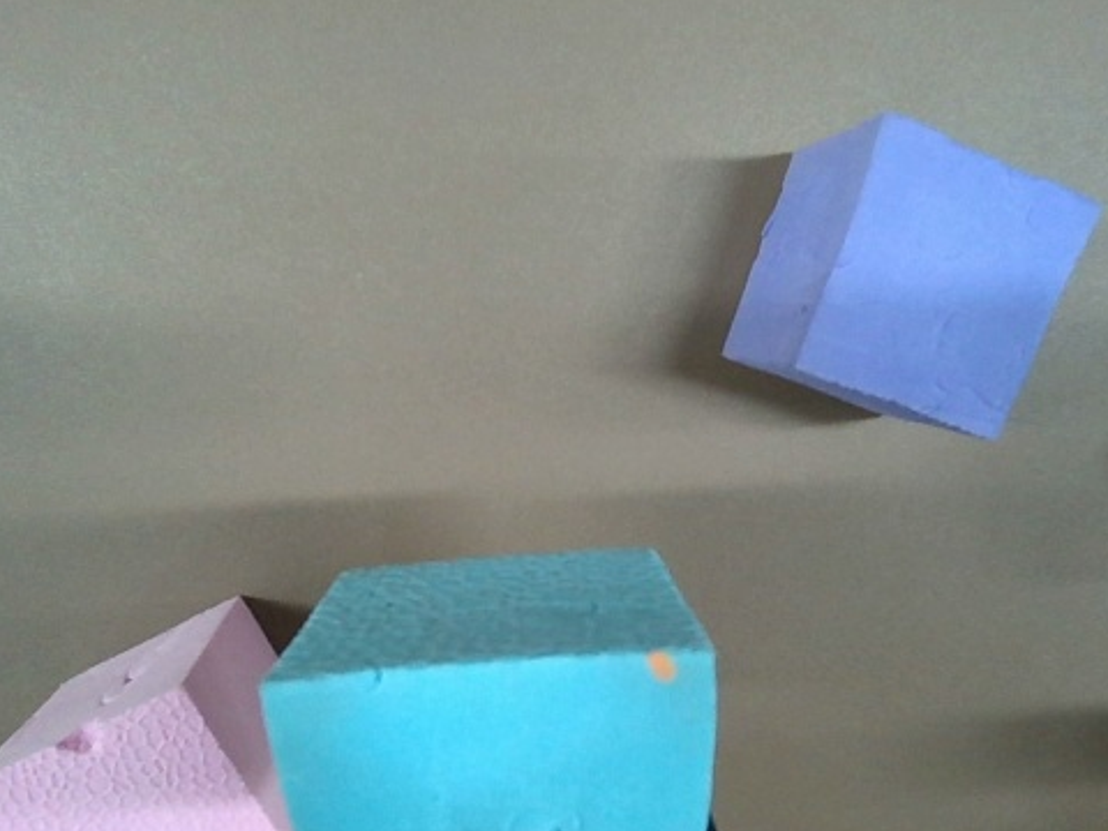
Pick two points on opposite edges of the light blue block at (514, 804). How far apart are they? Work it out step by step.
True size ~ 5.5 cm
Opposite edges: (290, 807), (710, 803)
Size in the image = sqrt((710 - 290)**2 + (807 - 803)**2) = 420 px
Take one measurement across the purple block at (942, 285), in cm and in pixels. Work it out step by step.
True size ~ 8.1 cm
Opposite edges: (769, 219), (1047, 325)
Size in the image = sqrt((1047 - 769)**2 + (325 - 219)**2) = 298 px
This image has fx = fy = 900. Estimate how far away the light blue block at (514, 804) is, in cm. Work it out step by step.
Depth = focal length * true size / size in the image = 900 * 5.5 / 420 = 11.8 cm
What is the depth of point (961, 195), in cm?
20.8
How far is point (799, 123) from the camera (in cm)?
25.7
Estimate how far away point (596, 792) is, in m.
0.118
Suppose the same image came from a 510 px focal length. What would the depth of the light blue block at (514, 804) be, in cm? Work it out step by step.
Depth = focal length * true size / size in the image = 510 * 5.5 / 420 = 6.7 cm
